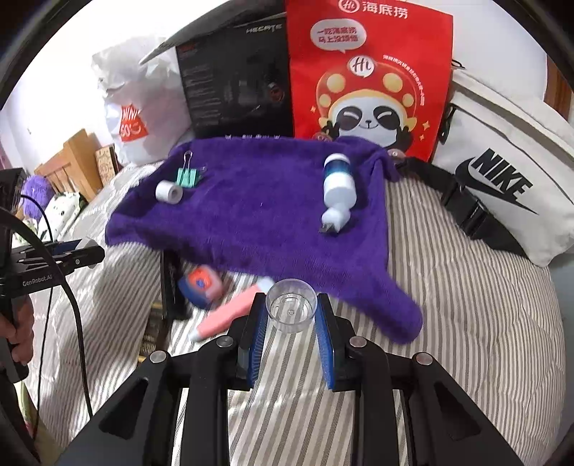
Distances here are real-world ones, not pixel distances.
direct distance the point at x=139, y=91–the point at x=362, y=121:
15.0 inches
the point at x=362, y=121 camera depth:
10.6 inches
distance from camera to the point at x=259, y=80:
10.8 inches
